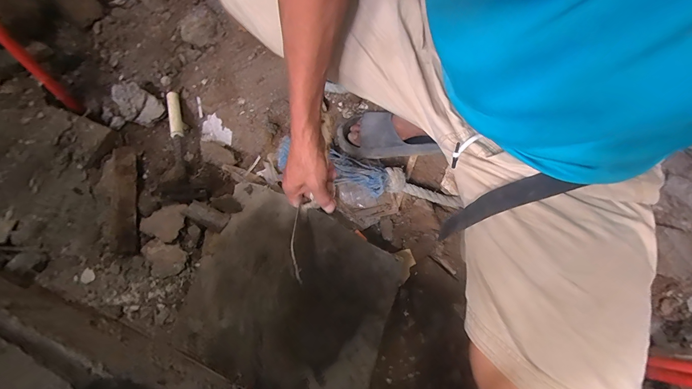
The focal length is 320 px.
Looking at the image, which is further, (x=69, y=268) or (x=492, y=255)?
(x=69, y=268)

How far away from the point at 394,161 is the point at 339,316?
371 millimetres

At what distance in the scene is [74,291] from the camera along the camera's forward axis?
616 mm

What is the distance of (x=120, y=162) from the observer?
2.309 feet

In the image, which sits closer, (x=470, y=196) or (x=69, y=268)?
(x=470, y=196)

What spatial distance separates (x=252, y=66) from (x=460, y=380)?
85.4 cm

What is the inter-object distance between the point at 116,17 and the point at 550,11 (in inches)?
38.31

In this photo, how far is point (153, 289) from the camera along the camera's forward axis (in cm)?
64.9

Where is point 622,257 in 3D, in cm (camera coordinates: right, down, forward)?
(30.7, 7.0, 35.1)

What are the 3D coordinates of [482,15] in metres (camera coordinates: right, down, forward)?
(0.101, -0.133, 0.235)

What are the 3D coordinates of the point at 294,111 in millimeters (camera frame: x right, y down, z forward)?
(-72, -117, 444)

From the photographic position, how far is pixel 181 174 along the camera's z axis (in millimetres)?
725

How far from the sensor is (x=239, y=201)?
27.14 inches

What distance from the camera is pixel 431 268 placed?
26.66 inches

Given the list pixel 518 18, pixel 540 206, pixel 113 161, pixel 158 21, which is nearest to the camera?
pixel 518 18

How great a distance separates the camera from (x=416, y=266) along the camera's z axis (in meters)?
0.691

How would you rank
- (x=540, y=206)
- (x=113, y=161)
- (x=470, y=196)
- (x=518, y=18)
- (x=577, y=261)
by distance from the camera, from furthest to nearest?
(x=113, y=161) → (x=470, y=196) → (x=540, y=206) → (x=577, y=261) → (x=518, y=18)

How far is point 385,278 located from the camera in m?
0.643

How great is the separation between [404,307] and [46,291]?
0.697 m

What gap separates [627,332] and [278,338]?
523mm

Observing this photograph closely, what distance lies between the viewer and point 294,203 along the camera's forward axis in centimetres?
53.4

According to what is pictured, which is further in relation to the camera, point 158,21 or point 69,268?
point 158,21

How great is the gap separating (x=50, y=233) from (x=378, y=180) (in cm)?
67.5
